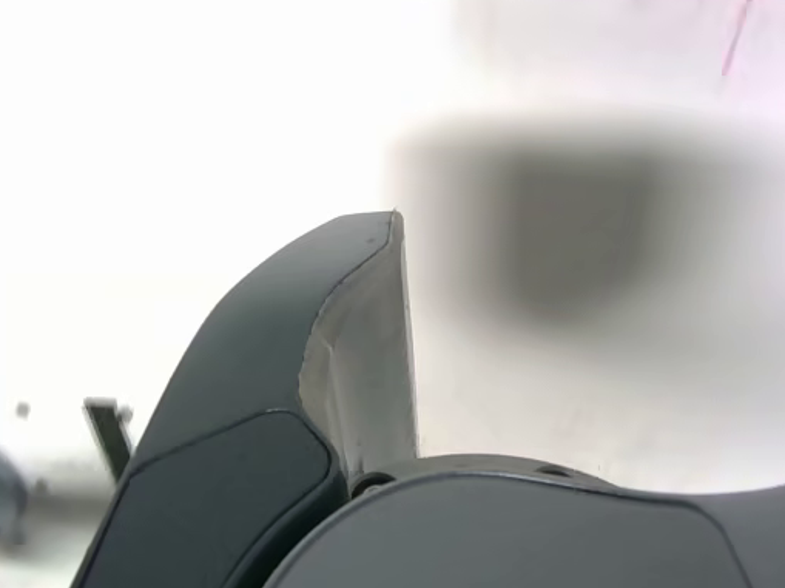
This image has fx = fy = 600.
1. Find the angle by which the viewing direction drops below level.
57 degrees
